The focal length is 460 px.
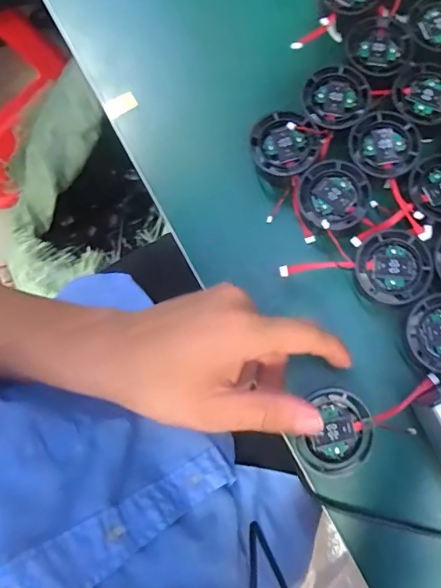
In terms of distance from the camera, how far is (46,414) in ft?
1.00

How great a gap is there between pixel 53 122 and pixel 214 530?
78.4 centimetres

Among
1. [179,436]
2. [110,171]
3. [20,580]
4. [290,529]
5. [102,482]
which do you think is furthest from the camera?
[110,171]

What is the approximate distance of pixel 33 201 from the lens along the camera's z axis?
931 millimetres

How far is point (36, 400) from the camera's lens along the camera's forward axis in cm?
30.6

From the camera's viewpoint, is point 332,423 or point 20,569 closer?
point 20,569

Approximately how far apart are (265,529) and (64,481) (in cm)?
22.4

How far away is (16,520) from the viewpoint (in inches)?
10.11

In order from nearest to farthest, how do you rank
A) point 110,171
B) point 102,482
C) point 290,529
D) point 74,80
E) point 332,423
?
point 332,423
point 102,482
point 290,529
point 74,80
point 110,171

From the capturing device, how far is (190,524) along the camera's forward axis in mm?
354

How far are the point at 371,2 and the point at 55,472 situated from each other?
1.313ft

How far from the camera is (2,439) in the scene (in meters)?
0.27

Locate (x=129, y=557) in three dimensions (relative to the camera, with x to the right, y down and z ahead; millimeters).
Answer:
(-49, 156, 303)

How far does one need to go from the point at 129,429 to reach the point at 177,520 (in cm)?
7.3

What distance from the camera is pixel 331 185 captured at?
317 mm

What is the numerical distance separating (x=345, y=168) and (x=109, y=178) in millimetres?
798

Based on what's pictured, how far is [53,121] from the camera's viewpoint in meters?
0.90

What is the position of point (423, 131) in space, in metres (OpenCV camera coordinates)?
(0.160, -0.128, 0.324)

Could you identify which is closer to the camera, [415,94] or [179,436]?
[415,94]

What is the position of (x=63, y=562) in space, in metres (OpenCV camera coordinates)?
(-0.076, 0.138, 0.273)

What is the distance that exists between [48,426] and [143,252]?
0.690 feet

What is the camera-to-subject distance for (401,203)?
1.023ft

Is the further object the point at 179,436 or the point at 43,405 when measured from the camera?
the point at 179,436
